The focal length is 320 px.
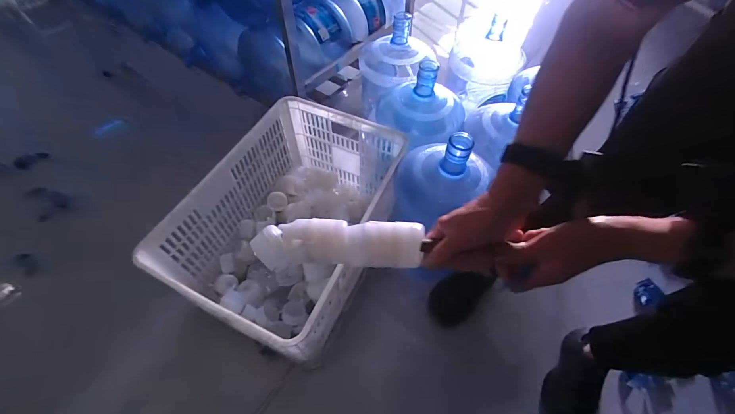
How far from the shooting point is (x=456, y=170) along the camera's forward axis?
718 millimetres

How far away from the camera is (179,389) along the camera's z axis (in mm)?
829

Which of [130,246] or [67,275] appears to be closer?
[67,275]

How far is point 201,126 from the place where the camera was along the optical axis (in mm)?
1322

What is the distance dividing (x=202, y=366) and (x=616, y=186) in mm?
1072

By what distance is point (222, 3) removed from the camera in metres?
1.043

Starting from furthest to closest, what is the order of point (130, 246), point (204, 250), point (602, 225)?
point (130, 246) > point (204, 250) > point (602, 225)

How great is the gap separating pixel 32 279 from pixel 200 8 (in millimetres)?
1032

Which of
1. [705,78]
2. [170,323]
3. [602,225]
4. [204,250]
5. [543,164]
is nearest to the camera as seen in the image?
[602,225]

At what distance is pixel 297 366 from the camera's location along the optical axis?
2.849 feet

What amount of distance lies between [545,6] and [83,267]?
278.9 centimetres

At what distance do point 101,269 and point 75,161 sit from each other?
498 millimetres

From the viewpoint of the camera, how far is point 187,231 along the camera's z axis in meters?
0.762

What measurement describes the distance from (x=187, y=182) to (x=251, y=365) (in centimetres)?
93.6

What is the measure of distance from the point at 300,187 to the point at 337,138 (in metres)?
0.212

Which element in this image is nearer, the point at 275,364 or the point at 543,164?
the point at 543,164

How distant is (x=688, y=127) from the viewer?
0.508m

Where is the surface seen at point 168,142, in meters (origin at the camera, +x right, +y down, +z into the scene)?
(-0.830, -0.268, 1.321)

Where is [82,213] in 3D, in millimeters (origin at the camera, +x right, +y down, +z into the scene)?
(-1085, 25, 1208)

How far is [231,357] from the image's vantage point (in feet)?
2.940

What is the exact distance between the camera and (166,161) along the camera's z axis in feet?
4.481

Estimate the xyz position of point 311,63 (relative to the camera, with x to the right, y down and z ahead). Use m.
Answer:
(-0.232, -0.593, 1.312)

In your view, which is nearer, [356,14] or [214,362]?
[214,362]
